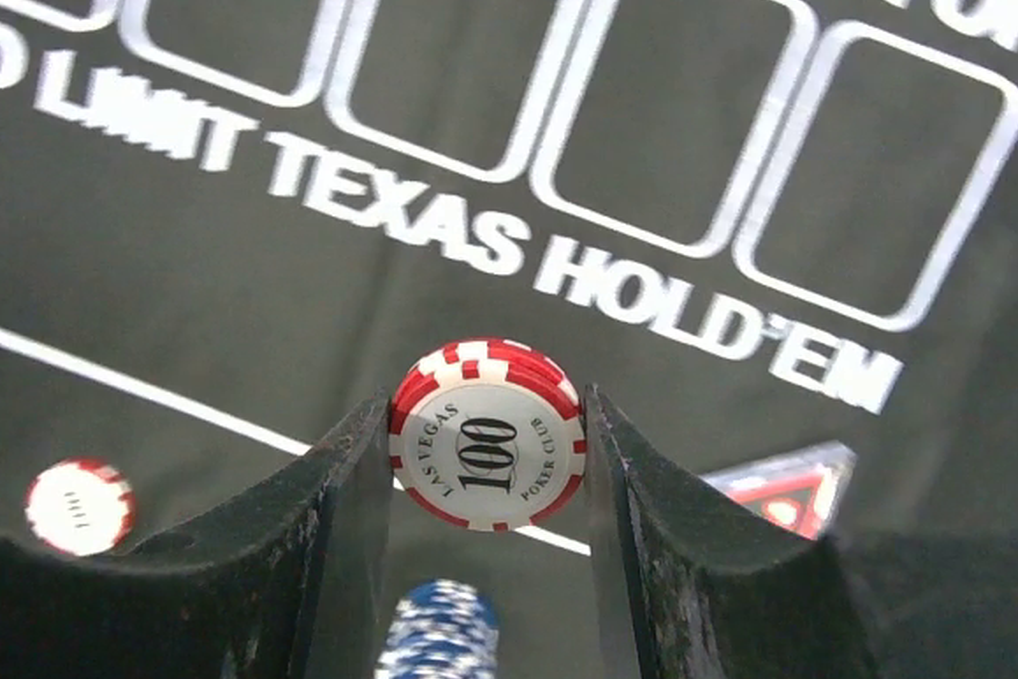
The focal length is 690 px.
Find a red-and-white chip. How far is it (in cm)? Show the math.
Position in the image: (79, 500)
Edges: (25, 507), (132, 507)
Size in pixels = 132 - 25 = 107 px
True size ≈ 4.5 cm
Depth = focal length * true size / size in pixels = 690 * 4.5 / 107 = 29.0 cm
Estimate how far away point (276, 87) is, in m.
0.248
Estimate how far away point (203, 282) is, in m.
0.266
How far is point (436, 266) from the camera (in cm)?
25.9
